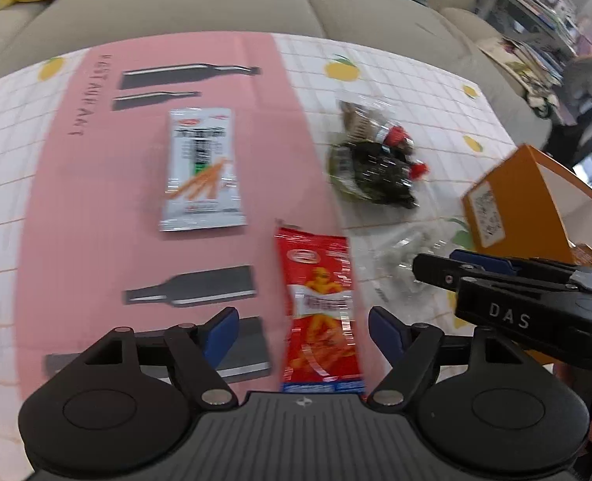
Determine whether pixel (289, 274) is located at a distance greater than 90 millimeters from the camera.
yes
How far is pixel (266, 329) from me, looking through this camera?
200 millimeters
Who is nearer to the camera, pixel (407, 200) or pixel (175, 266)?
pixel (175, 266)
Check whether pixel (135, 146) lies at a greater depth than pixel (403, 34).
no
